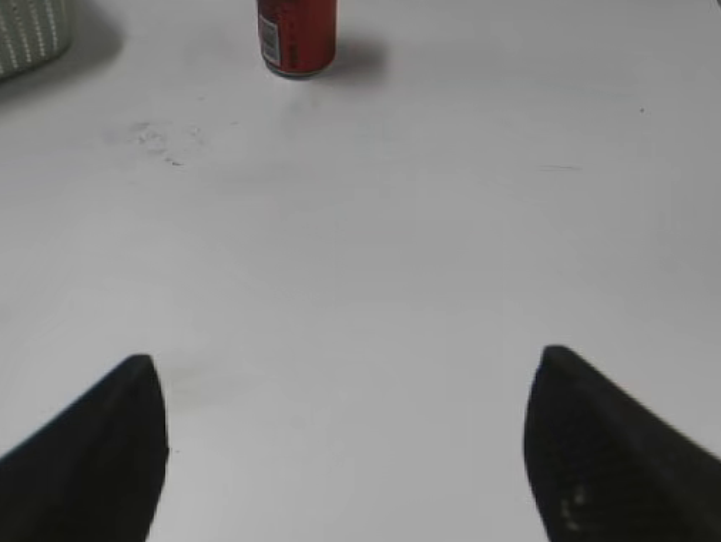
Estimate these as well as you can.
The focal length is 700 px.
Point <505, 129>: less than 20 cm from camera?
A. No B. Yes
A
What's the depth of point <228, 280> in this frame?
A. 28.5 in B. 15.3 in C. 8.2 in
B
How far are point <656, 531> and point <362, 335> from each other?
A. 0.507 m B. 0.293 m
B
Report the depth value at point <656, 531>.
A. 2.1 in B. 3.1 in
B
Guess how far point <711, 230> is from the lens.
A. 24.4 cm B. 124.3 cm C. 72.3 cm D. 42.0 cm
D
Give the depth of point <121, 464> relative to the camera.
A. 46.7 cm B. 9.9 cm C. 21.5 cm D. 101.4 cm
B
